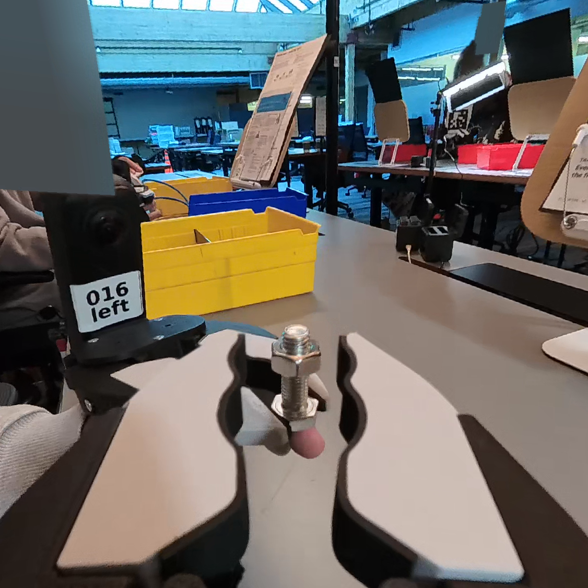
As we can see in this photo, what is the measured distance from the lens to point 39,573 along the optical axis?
5.6 cm

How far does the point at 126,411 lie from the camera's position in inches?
3.56

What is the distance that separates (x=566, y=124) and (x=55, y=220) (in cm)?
45.5

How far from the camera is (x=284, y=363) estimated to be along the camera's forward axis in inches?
5.81

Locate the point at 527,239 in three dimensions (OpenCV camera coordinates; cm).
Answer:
(193.4, -39.6, 361.0)

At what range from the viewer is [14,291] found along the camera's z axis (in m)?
1.028

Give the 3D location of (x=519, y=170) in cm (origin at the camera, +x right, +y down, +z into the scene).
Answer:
(106.7, -54.9, 211.2)

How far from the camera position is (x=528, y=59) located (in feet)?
6.274

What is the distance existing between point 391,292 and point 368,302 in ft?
0.171

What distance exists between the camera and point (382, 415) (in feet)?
0.298

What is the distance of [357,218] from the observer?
501.1cm

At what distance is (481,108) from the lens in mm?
3173

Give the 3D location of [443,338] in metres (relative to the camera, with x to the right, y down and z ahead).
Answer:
(0.176, 0.058, 0.493)

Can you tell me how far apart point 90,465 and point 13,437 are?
0.243 metres

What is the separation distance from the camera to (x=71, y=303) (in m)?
0.228
